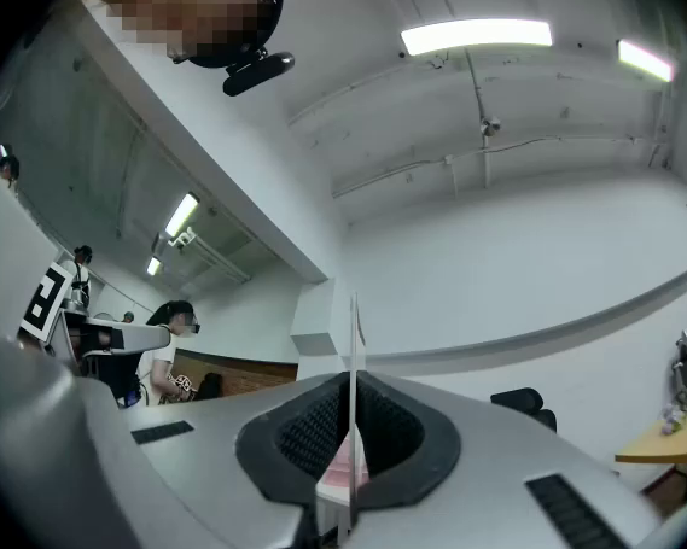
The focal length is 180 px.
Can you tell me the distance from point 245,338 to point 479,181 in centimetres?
346.1

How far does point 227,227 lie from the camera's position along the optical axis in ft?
9.135

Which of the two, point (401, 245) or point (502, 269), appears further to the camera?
point (401, 245)

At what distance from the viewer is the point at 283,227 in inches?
50.88

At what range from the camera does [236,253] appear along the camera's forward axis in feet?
10.210

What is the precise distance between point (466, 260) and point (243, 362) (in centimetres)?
286.6

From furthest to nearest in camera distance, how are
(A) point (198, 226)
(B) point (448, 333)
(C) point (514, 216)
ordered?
(A) point (198, 226)
(C) point (514, 216)
(B) point (448, 333)

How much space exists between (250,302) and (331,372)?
193.7cm

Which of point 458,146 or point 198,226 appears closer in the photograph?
point 458,146

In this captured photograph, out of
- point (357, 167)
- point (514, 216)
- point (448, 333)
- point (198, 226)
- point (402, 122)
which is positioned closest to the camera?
point (448, 333)

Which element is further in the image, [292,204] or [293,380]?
[293,380]

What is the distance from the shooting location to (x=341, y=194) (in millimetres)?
2068

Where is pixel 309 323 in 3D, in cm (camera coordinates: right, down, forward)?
(-28.8, 41.7, 149.4)

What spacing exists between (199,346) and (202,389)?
3.465 ft

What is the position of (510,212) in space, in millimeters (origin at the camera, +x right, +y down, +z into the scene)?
(1549, -600, 1288)

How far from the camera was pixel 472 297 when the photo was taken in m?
1.109

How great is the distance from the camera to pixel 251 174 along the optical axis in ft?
3.597

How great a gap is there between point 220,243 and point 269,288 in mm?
1575

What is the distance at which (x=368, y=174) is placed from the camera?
76.92 inches

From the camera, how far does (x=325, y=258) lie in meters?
1.724

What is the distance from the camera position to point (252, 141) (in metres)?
1.135

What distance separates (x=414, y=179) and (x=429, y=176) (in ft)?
0.523

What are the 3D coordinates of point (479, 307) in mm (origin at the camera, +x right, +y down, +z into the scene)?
(929, 216, 1044)
